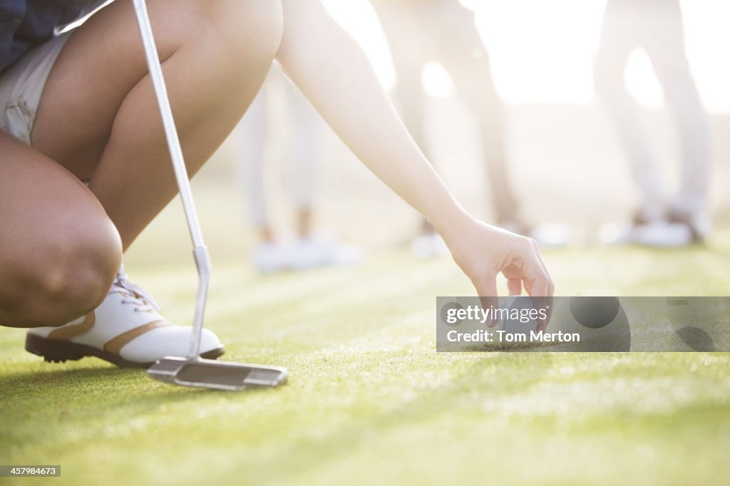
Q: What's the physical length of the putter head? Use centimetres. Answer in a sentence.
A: Tip to tip, the putter head measures about 13.0 cm.
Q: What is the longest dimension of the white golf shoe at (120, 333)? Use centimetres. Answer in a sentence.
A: The overall length of the white golf shoe at (120, 333) works out to 21.1 cm.
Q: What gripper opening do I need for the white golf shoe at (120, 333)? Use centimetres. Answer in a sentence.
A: The white golf shoe at (120, 333) has a width of 10.9 cm.
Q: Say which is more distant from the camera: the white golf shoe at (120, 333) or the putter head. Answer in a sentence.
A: Of the white golf shoe at (120, 333) and the putter head, the one farther from the camera is the white golf shoe.
